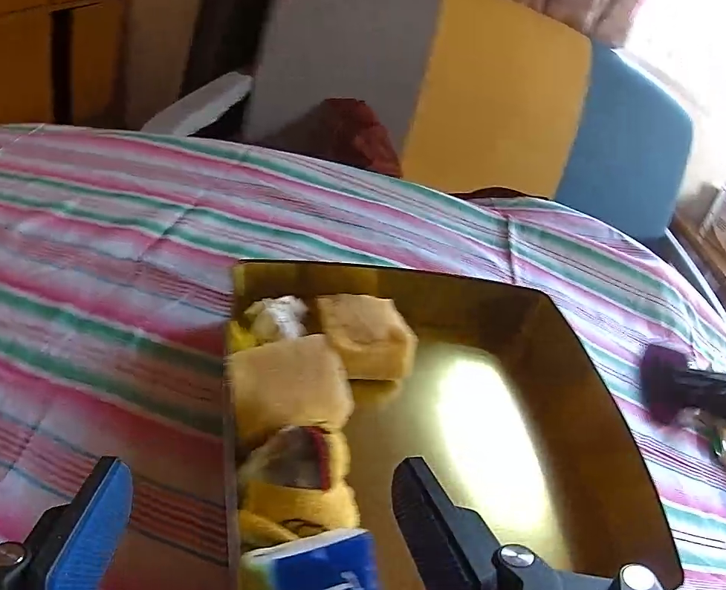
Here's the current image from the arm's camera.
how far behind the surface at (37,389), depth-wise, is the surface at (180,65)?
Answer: 955 mm.
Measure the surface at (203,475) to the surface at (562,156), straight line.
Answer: 1049 mm.
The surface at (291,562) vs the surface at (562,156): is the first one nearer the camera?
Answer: Yes.
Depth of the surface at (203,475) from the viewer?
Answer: 232 mm.
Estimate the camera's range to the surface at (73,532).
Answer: 66 mm.
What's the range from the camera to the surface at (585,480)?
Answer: 306 mm.
